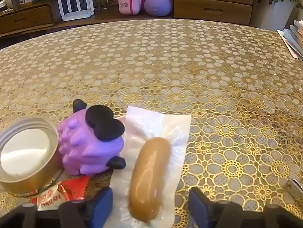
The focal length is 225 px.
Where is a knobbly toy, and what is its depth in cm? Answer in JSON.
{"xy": [90, 145], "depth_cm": 15.6}
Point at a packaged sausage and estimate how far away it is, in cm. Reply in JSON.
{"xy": [149, 178], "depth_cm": 16.2}
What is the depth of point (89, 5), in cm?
137.7
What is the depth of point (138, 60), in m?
0.308
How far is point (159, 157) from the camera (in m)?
0.173
